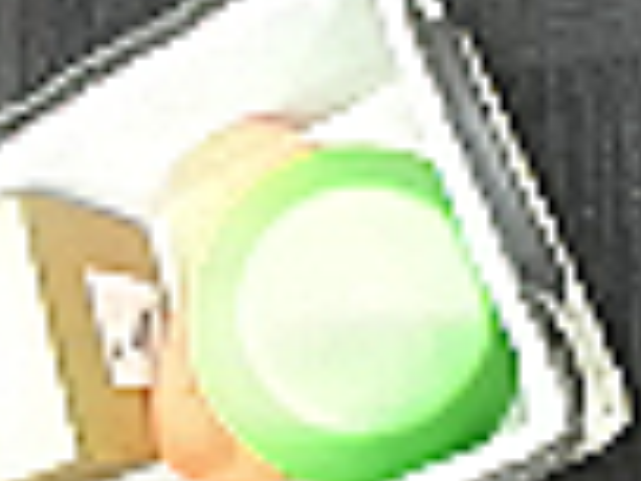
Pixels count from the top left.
need distance the surface at (268, 315) to the green cup at (353, 325)
Use centimetres. Digits only. -> 4.4
Estimate the camera's range to the green cup at (353, 325). Use centimetres. Digits only. -> 41.6
What distance separates the surface at (476, 325) from the surface at (542, 410), in centimetres? Digits only. -> 8.1
When you look at this photo, can you tell me which of the two, the surface at (400, 268) or the surface at (174, 108), is positioned farther away from the camera that took it? -> surface at (174, 108)
Of the two, the surface at (617, 127) and the surface at (542, 410), which is closest to the camera? -> surface at (542, 410)
distance camera the surface at (61, 466)
Use centimetres. Digits only. -> 47.0
Give me the depth of the surface at (268, 315). Use centimetres. Digits only. -> 42.2
Taking 18 centimeters as the threshold, is the surface at (476, 325) beyond it from the camera? Yes or no? -> yes
